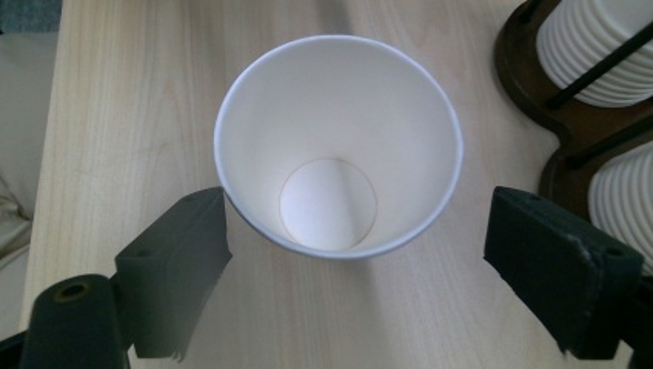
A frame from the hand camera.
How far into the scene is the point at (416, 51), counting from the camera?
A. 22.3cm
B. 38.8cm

A

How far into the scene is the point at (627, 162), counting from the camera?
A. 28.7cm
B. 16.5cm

B

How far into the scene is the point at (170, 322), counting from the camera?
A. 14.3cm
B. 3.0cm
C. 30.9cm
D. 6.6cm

D

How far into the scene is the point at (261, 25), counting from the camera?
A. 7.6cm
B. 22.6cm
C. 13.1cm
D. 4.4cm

B

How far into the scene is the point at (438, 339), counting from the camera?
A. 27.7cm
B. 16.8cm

B

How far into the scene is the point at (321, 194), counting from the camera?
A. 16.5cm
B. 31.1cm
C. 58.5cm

A

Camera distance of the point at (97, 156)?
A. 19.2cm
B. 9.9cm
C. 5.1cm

A

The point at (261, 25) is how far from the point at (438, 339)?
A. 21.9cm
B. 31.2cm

A

